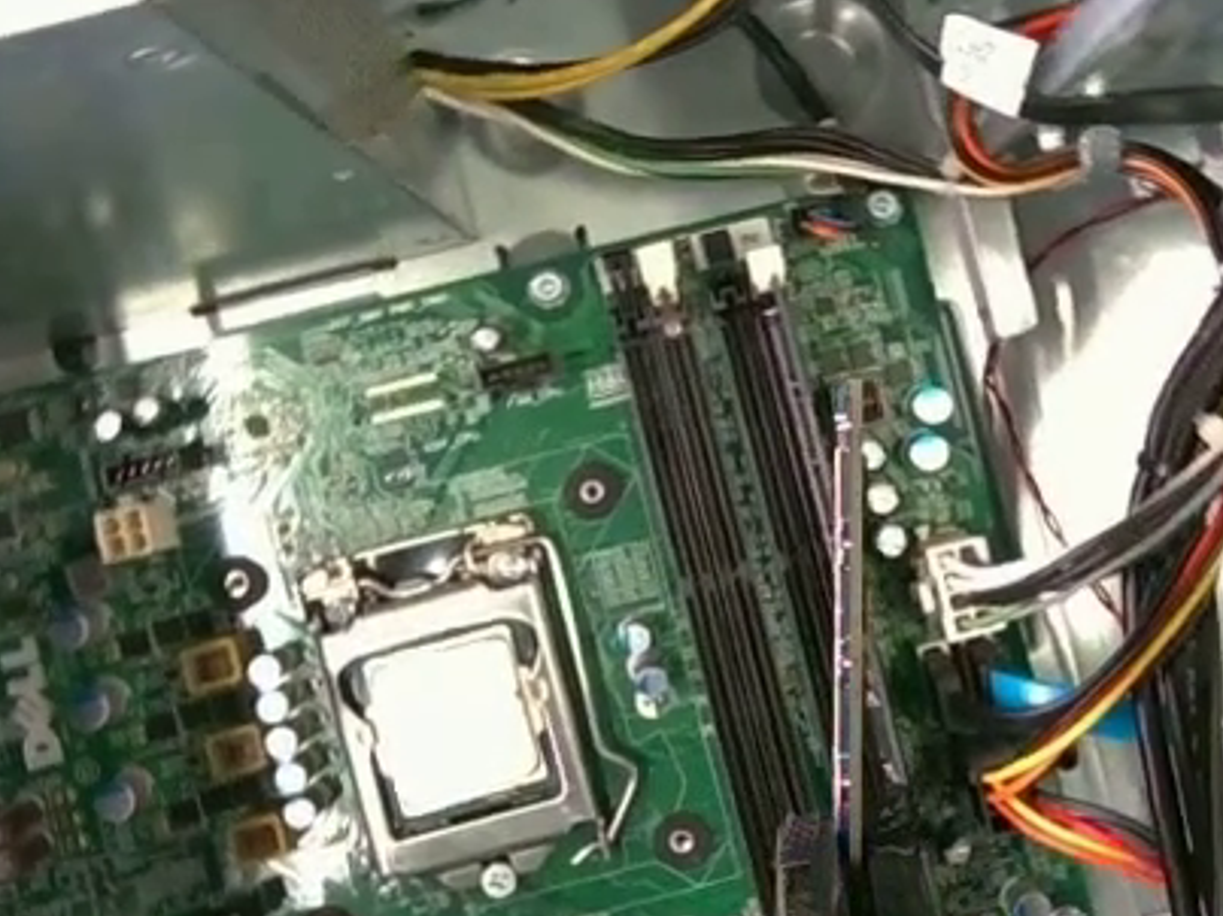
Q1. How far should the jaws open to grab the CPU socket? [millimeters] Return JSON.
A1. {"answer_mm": 48}

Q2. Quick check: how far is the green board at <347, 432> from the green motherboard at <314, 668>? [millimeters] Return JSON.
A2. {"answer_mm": 49}

